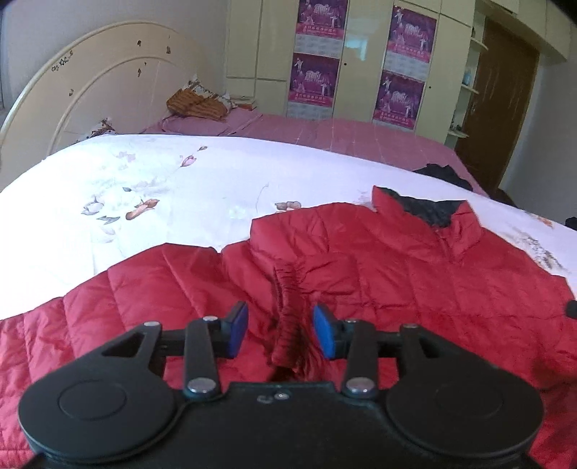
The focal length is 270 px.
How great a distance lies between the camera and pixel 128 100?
0.973 meters

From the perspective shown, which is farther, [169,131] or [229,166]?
[169,131]

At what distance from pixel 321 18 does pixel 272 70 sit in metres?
0.634

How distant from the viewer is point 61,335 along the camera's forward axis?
0.475ft

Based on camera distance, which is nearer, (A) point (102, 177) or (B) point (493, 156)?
(A) point (102, 177)

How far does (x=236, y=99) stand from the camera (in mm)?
2070

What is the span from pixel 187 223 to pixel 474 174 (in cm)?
331.0

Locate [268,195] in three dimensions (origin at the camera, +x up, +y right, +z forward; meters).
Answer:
(0.066, -0.018, 0.354)

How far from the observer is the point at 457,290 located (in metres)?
0.221

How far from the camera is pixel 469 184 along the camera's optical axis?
0.974 metres

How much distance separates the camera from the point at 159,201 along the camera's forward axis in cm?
31.7

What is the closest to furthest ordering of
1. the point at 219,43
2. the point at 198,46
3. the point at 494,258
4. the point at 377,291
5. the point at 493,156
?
the point at 377,291
the point at 494,258
the point at 198,46
the point at 219,43
the point at 493,156

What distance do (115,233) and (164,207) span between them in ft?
0.231

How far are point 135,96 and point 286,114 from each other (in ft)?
4.709

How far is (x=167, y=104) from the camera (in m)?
1.301

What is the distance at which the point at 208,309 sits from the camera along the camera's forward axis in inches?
6.87

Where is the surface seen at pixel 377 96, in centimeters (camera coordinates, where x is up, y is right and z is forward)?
(124.8, 79.4, 190.4)

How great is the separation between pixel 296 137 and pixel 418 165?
673 mm

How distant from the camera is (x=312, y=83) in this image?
1.947 m

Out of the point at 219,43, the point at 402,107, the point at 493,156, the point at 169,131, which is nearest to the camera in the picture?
the point at 169,131

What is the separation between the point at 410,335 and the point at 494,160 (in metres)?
3.471

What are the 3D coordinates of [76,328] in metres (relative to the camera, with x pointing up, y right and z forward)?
(-0.064, -0.156, 0.151)

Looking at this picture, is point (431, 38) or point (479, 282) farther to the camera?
point (431, 38)
